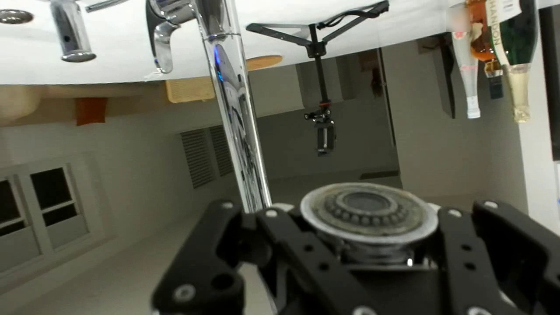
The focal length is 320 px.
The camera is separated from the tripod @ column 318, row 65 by 80.7 centimeters.
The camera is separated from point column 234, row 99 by 30.4 centimeters.
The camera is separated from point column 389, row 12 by 84.5 centimeters.
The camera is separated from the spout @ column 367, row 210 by 12.1 centimeters.
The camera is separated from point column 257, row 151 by 31.5 centimeters.
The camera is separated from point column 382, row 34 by 113.9 centimeters.
